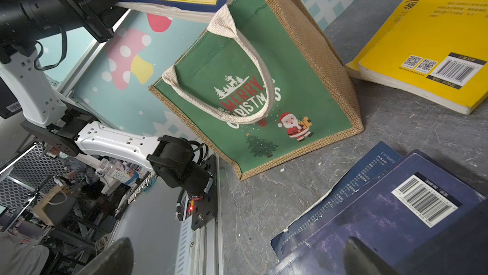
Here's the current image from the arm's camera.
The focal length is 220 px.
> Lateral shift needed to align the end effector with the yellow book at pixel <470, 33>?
0.271 m right, more or less.
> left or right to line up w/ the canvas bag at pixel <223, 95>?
Left, that's it.
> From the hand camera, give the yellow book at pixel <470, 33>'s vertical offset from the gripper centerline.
About 0.070 m up.
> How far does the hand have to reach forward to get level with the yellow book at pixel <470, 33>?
0.215 m forward.
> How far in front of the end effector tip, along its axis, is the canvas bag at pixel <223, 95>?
0.268 m in the pointing direction.
